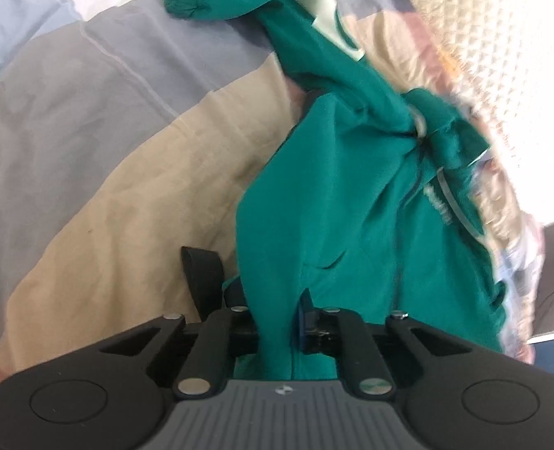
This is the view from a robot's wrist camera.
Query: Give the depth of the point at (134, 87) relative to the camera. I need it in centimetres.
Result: 25.3 centimetres
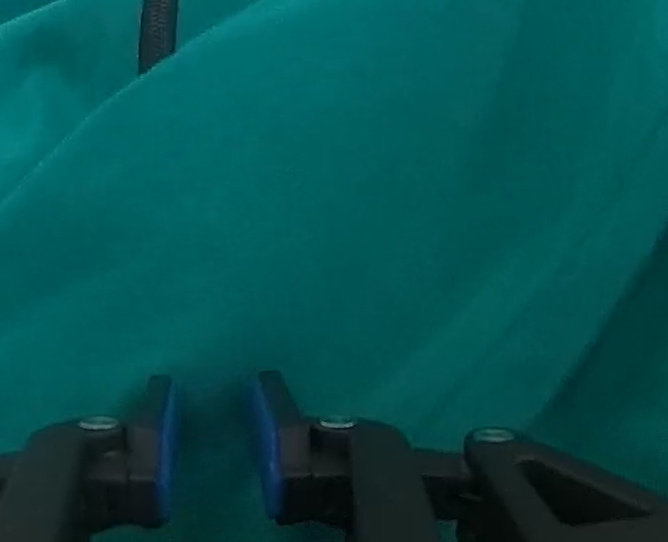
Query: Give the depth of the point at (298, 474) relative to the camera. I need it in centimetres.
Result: 10.2 centimetres
